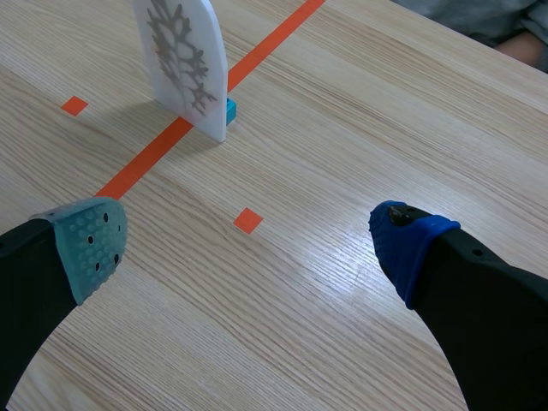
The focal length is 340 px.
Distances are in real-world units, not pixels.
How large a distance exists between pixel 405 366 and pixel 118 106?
14.34 inches

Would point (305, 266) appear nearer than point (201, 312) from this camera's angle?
No

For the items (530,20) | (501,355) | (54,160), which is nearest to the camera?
(501,355)

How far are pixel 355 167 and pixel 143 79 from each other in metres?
0.251

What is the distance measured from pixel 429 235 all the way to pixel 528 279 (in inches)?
1.08

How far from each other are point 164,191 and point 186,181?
0.021 meters

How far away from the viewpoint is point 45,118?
33.3cm

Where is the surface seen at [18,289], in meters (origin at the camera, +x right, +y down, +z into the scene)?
(-0.057, 0.019, 0.072)

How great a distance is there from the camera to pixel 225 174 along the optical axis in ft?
1.065

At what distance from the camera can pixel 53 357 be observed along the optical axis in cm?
24.2

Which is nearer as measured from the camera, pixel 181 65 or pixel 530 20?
pixel 181 65

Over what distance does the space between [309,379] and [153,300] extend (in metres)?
0.136

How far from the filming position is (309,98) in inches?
14.89

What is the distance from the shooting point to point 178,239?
0.291 m

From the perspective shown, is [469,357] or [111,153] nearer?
[469,357]

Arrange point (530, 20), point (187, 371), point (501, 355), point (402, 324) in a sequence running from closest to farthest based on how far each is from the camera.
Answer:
point (501, 355)
point (187, 371)
point (402, 324)
point (530, 20)

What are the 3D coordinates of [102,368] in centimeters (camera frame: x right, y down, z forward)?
(-12.9, 12.1, 24.2)

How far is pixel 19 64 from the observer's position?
1.179 feet

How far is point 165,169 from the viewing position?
0.321 metres

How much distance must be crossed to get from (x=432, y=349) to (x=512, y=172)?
21.9 cm

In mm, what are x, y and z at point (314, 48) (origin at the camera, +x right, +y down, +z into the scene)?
(44, -194, 416)

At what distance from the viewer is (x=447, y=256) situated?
0.282 ft

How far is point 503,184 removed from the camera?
351mm
